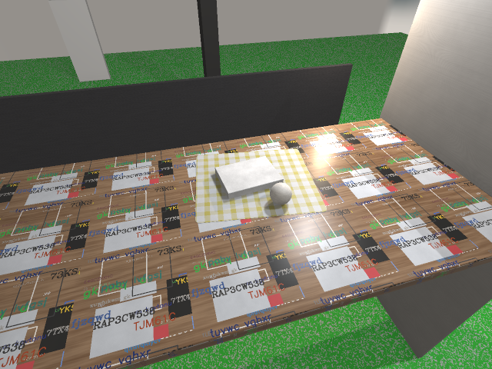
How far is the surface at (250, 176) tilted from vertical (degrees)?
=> 90°.
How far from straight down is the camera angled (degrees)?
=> 49°.
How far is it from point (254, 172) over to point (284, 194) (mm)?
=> 140 mm.
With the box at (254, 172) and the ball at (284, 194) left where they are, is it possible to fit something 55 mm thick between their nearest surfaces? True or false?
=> False.
